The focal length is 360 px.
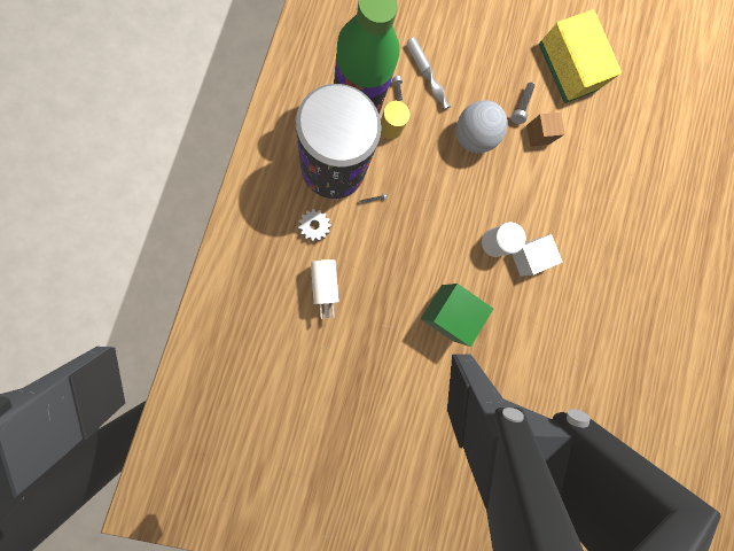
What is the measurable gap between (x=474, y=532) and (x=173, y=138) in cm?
141.6

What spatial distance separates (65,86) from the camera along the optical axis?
1227mm

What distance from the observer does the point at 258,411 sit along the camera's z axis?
38.6cm

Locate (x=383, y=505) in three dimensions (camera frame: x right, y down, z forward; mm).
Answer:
(19, 257, 398)

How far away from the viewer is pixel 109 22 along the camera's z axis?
1.26 metres

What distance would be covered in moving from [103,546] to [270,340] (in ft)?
4.39

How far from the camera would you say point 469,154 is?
0.44m

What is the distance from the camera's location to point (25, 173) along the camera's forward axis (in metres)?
1.19

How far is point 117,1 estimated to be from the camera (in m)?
1.27

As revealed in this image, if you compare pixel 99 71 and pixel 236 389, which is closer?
pixel 236 389

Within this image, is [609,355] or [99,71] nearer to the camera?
[609,355]

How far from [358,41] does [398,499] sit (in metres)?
0.46

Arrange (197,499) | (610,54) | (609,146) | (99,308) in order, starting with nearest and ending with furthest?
(197,499) < (610,54) < (609,146) < (99,308)

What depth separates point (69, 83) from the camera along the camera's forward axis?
1.23 metres

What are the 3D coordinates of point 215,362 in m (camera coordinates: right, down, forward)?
(-0.163, 0.093, 0.382)

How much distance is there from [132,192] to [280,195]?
111.6 centimetres

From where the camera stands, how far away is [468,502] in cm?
41.2
